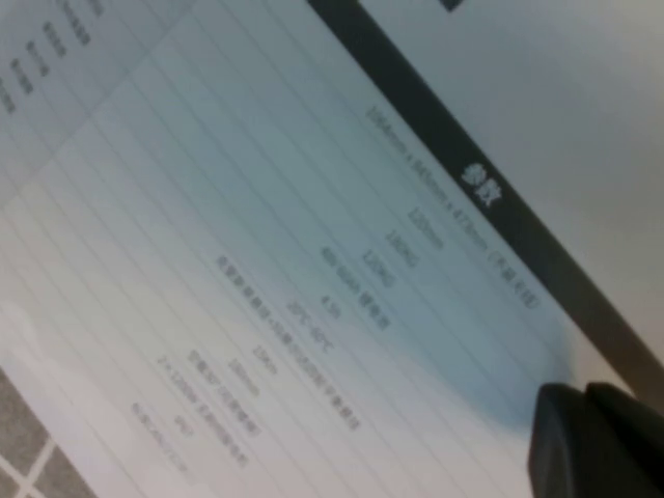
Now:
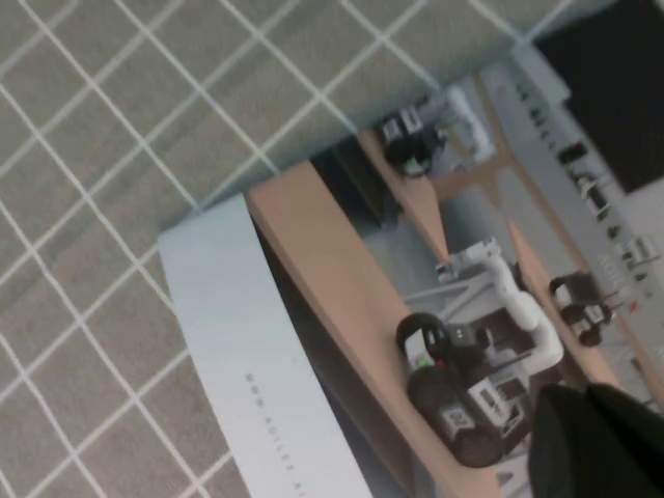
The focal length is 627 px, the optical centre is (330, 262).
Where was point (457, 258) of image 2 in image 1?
out of view
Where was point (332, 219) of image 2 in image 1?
out of view
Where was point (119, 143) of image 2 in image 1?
out of view
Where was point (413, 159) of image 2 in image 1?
out of view
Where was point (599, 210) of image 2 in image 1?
out of view
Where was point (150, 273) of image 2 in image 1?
out of view
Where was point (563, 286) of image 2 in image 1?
out of view
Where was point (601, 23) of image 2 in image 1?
out of view
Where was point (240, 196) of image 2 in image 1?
out of view
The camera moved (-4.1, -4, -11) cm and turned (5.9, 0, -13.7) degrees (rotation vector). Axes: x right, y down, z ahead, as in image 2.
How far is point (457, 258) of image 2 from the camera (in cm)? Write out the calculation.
In image 1: out of view, so can't triangulate
Estimated depth: about 24.7 cm
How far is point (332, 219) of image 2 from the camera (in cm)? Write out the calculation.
In image 1: out of view, so can't triangulate
Estimated depth: about 26.4 cm
